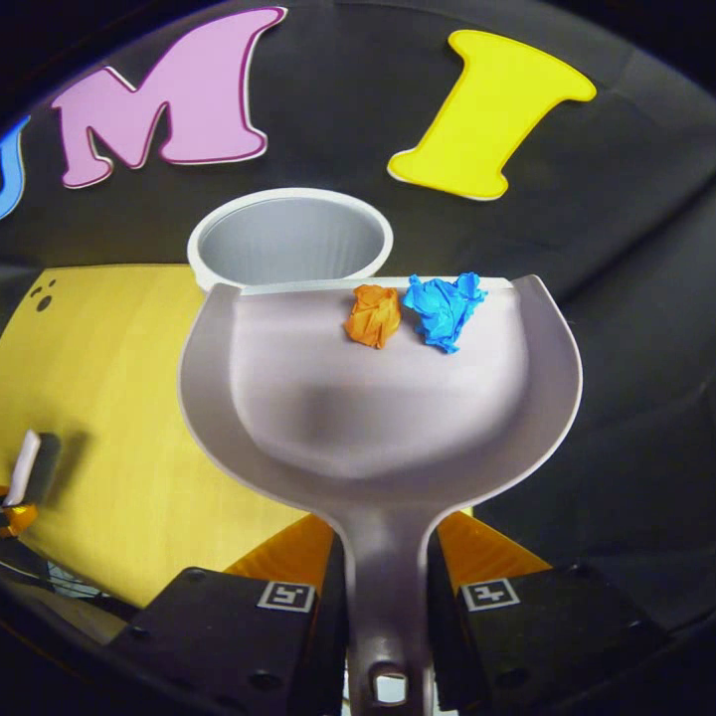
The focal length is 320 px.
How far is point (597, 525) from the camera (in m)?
0.442
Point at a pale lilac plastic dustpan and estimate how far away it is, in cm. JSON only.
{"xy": [381, 419], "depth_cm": 16.8}
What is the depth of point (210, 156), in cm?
24.9
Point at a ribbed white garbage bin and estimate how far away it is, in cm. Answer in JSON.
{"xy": [289, 238], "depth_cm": 38.9}
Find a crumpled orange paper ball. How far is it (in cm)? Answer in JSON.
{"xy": [373, 314], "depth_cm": 17.8}
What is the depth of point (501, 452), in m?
0.146
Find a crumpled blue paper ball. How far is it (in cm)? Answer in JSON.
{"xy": [445, 309], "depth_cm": 17.6}
